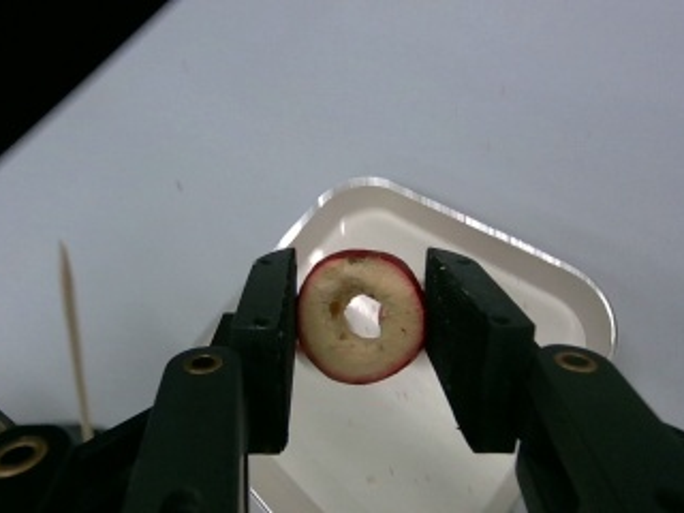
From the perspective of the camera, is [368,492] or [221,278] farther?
[221,278]

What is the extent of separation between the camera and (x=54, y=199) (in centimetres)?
36.6

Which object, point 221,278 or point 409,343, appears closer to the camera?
point 409,343

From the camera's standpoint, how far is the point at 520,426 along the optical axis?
73mm

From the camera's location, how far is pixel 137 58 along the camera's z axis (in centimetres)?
43.4

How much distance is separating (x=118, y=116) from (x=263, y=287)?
1.259 feet

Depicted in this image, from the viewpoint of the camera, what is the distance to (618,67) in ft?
0.83

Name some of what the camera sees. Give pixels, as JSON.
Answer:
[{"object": "cored red fruit ring", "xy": [362, 317]}]

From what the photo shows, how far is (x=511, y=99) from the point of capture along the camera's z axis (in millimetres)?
264

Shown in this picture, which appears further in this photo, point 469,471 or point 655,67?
point 655,67

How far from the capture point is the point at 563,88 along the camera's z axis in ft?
0.84

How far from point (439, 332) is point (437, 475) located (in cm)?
11.9

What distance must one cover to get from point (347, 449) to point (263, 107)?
241mm

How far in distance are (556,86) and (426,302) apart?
21.6cm

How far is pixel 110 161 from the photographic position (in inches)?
14.40

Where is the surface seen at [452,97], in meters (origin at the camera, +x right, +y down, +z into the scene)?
(0.065, -0.095, 0.280)

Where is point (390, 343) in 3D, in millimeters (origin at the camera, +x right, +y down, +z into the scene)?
(8, 15, 80)

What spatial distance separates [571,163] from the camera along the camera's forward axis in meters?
0.23
